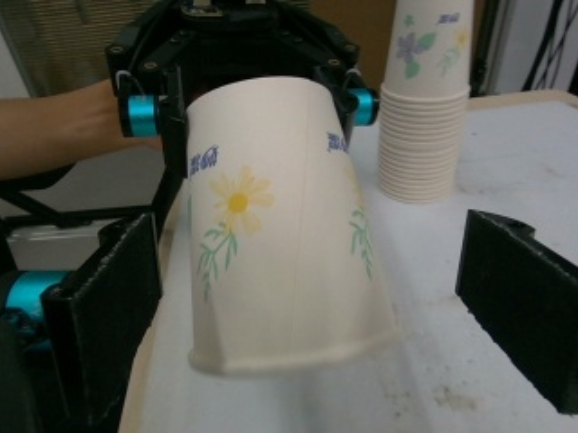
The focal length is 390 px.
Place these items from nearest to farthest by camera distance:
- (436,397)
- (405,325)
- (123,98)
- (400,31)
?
(123,98) → (436,397) → (405,325) → (400,31)

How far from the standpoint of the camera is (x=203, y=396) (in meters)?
0.227

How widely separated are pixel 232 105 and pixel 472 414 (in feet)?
0.664

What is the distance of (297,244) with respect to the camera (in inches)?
4.17

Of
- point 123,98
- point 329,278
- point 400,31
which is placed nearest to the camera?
point 329,278

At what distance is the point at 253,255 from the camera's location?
106mm

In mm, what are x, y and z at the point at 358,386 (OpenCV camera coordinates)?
(39, 98, 227)

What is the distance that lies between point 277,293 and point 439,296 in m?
0.209

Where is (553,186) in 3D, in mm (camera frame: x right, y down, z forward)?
(246, -28, 378)

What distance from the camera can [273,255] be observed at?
0.105 meters

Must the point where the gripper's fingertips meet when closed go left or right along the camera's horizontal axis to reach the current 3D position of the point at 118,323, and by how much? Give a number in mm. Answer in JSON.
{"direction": "left", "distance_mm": 36}

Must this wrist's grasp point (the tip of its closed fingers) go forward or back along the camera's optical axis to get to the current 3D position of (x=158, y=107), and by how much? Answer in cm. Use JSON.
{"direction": "forward", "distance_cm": 2.0}

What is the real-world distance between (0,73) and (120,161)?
87.6cm

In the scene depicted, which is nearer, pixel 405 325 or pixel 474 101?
pixel 405 325

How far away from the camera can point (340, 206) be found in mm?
114

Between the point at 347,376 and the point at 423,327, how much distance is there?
62 mm

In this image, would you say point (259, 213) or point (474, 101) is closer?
point (259, 213)

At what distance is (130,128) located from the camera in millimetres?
133

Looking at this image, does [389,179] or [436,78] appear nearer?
[436,78]

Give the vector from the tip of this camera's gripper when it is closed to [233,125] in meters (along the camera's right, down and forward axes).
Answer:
(-0.018, -0.033, 0.001)

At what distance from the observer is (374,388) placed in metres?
0.226

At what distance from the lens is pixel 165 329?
26.8 cm

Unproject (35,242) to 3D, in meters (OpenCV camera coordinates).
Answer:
(-0.840, 0.087, 1.246)

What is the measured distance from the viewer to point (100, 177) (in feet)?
5.584

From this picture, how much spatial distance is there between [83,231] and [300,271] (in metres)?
1.360

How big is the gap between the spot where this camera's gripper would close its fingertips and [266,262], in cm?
1.3

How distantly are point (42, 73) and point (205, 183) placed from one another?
7.980ft
